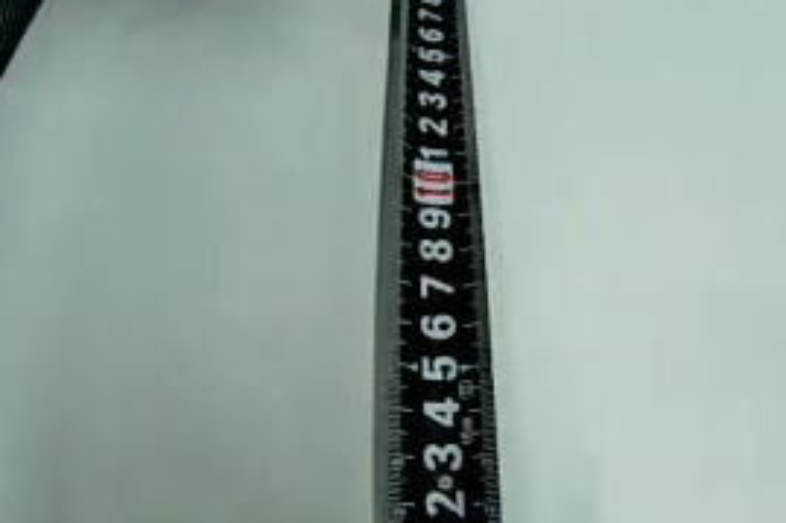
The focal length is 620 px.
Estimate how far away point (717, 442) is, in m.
0.138
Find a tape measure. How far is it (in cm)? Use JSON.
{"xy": [442, 521], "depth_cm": 12.1}
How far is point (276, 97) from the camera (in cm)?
18.2
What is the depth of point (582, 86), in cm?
18.5
